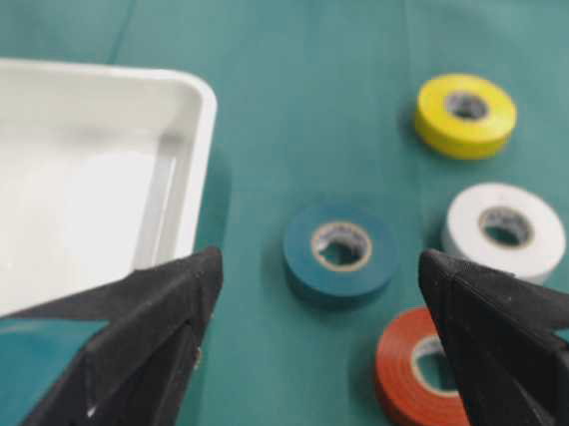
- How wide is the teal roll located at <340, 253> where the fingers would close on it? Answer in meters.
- Probably around 0.068 meters.
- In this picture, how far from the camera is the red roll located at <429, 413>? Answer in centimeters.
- It's roughly 31.9 centimeters from the lens.
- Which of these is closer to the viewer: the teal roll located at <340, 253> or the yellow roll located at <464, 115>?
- That's the teal roll.
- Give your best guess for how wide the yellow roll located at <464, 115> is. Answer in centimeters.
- It's about 7.0 centimeters across.
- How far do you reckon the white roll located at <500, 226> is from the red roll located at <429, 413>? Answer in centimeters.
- About 15.6 centimeters.
